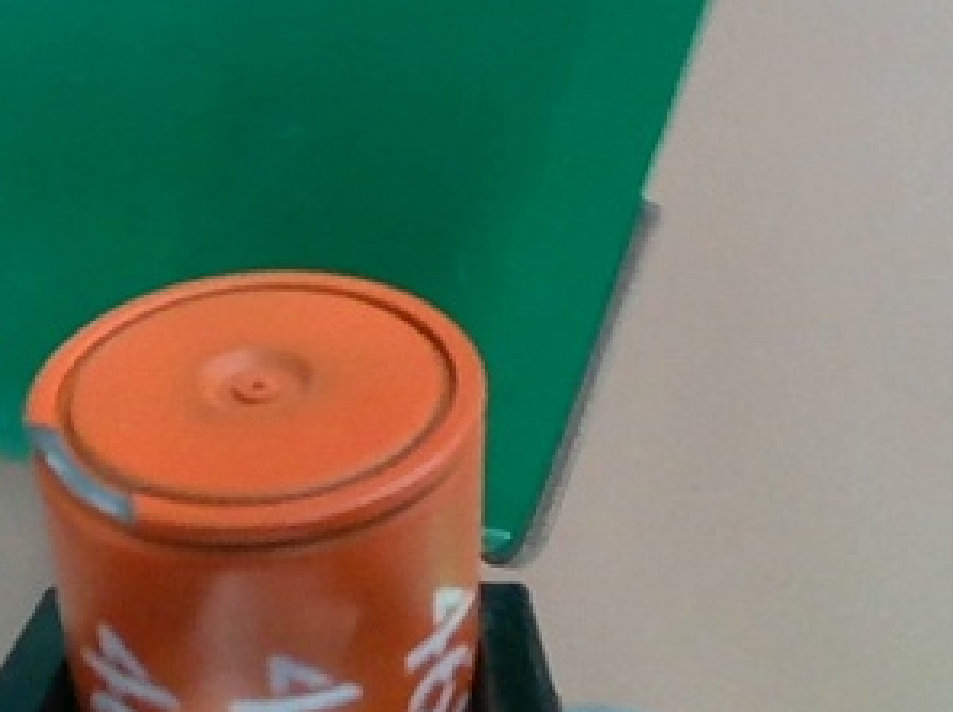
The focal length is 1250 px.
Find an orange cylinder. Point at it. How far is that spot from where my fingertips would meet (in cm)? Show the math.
Where the fingertips would meet: pixel (288, 650), depth ~ 16.4 cm
Orange cylinder: pixel (261, 440), depth ~ 12.0 cm
Ahead = object depth - fingertip depth = 12.0 - 16.4 = -4.4 cm
Right of the fingertips ~ 0.0 cm
Down from the fingertips ~ -3.7 cm
Distance = sqrt(ahead**2 + right**2 + down**2) = sqrt((-4.4)**2 + 0.0**2 + (-3.7)**2) = 5.7 cm
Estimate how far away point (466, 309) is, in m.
0.24
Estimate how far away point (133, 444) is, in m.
0.12
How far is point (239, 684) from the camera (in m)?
0.12
